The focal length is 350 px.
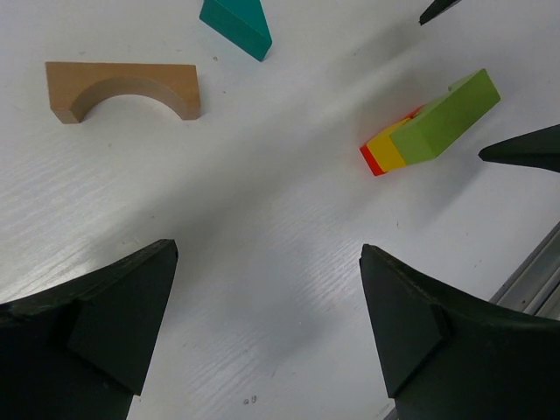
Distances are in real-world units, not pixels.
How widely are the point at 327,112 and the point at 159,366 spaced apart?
0.661 feet

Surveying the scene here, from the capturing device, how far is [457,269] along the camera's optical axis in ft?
0.937

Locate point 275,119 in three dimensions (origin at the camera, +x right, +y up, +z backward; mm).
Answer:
(-3, 65, -237)

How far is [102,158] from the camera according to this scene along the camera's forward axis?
0.647 ft

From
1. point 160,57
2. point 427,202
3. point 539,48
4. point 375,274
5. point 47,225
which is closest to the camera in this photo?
point 375,274

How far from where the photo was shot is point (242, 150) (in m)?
0.227

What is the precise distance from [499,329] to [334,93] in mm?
227

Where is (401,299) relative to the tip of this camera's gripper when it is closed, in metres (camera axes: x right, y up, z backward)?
(0.041, -0.008, 0.050)

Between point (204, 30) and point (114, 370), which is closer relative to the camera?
point (114, 370)

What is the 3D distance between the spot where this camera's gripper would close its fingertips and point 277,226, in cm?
8.3

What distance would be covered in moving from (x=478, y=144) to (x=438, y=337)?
11.13 inches

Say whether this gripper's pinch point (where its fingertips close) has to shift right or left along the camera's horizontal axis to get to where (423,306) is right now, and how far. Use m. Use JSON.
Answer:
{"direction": "right", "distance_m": 0.041}

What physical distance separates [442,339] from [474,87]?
20.1 cm

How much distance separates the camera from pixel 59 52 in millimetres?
193

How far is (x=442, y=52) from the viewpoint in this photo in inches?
11.67

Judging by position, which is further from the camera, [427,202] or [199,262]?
[427,202]

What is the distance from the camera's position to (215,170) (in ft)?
0.721

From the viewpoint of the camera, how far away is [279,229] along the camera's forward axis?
232 millimetres

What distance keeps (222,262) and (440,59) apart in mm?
252

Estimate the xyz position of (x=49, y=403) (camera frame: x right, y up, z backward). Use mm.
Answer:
(-50, -41, -74)

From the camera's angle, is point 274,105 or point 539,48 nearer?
point 274,105

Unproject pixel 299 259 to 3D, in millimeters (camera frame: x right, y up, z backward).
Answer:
(13, -32, -236)

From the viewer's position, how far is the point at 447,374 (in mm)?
72

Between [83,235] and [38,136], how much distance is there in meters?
0.060

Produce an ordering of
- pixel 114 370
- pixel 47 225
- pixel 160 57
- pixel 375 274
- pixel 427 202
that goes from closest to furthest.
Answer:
pixel 114 370 → pixel 375 274 → pixel 47 225 → pixel 160 57 → pixel 427 202

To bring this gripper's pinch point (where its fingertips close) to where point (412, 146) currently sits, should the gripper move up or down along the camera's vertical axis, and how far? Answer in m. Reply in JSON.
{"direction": "up", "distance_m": 0.058}

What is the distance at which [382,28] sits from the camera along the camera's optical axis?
0.275 m
